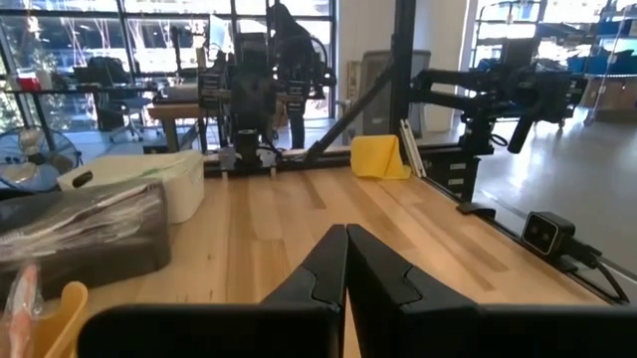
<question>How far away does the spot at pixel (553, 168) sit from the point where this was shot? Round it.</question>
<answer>about 336 cm</answer>
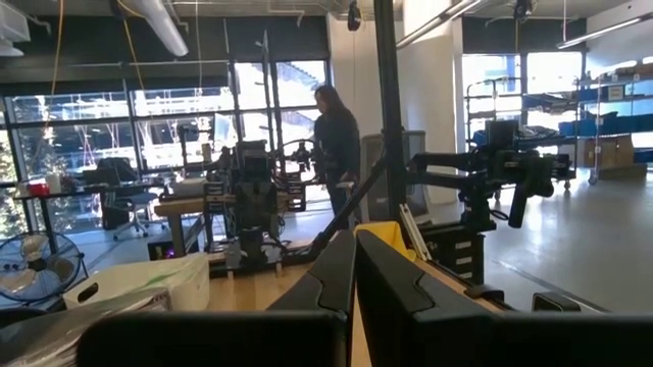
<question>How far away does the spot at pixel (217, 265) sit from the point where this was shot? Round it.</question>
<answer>about 77 cm</answer>
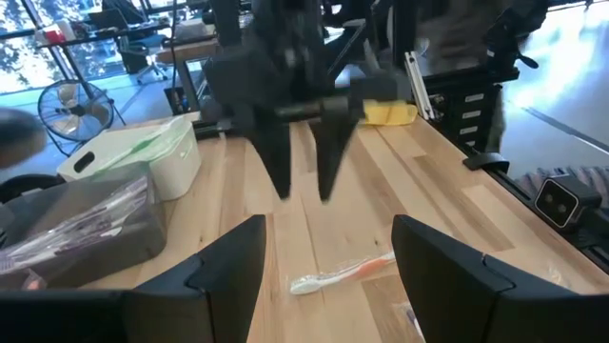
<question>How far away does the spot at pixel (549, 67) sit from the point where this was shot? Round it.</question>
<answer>about 301 cm</answer>
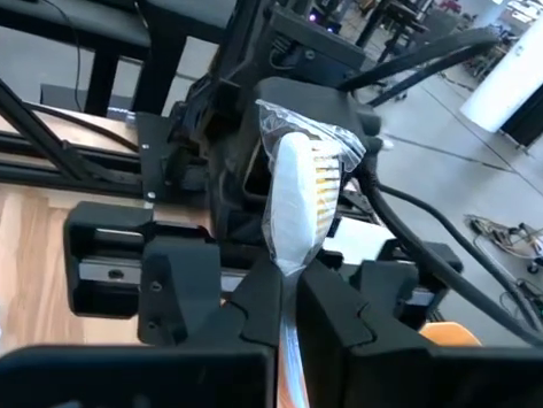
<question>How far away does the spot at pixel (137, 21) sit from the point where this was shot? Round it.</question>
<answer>about 79 cm</answer>
